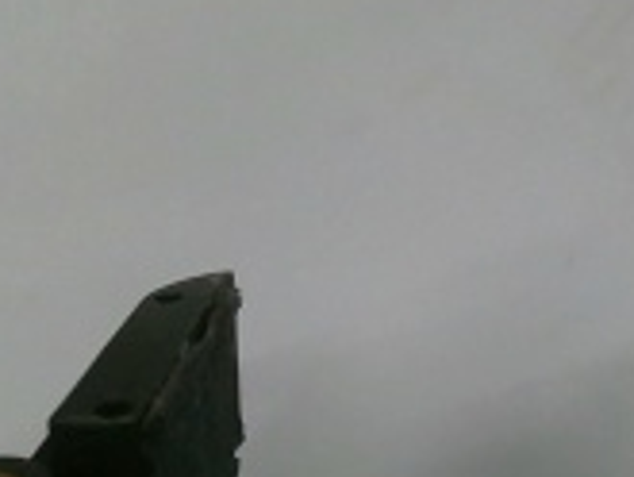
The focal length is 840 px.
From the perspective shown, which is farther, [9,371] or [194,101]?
[194,101]

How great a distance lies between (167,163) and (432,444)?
9.2 cm

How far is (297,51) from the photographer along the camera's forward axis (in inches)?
8.43

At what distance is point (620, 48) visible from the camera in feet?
0.662

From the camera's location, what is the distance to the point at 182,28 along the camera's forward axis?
8.98 inches

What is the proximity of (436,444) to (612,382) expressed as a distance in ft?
0.111

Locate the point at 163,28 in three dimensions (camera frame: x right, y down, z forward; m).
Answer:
(-0.040, -0.055, 0.229)

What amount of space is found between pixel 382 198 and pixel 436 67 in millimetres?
45

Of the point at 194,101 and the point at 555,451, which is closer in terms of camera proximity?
the point at 555,451

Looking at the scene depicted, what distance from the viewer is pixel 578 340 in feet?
0.494

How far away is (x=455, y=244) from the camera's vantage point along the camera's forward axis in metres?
0.167

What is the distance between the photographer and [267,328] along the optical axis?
0.527ft

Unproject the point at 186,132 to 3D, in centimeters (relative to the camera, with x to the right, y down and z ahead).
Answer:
(-3.0, -2.5, 20.0)

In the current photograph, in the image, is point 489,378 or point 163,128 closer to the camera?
point 489,378

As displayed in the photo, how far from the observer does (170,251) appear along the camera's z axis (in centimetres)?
17.6

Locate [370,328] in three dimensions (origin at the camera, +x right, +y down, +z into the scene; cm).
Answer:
(1.0, 1.7, 15.8)

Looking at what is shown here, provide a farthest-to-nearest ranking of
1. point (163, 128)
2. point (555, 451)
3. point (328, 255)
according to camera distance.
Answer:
1. point (163, 128)
2. point (328, 255)
3. point (555, 451)

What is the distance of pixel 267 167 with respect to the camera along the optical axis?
0.188 meters

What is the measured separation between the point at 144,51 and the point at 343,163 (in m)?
0.071

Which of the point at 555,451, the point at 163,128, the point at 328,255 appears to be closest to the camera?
the point at 555,451

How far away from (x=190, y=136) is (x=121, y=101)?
0.024 metres

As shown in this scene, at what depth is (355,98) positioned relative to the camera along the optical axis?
0.655ft
